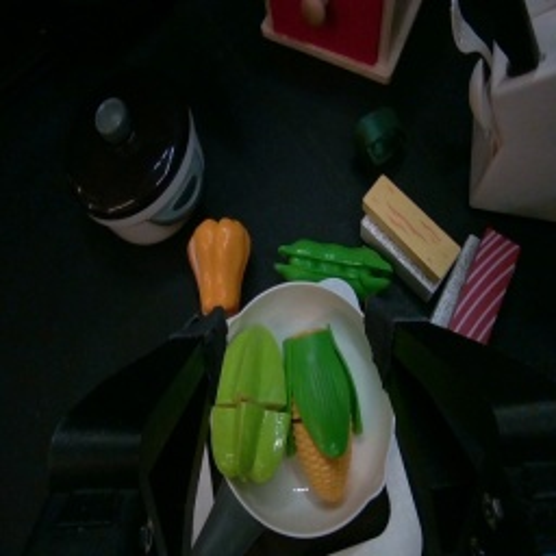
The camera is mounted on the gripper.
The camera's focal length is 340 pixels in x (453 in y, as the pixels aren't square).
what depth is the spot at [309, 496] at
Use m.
0.214m
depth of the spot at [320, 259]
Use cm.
26.6cm
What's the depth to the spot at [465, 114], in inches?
12.2in
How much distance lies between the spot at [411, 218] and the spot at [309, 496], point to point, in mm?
165mm
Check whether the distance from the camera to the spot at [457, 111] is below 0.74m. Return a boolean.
true
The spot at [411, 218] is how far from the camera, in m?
0.257m
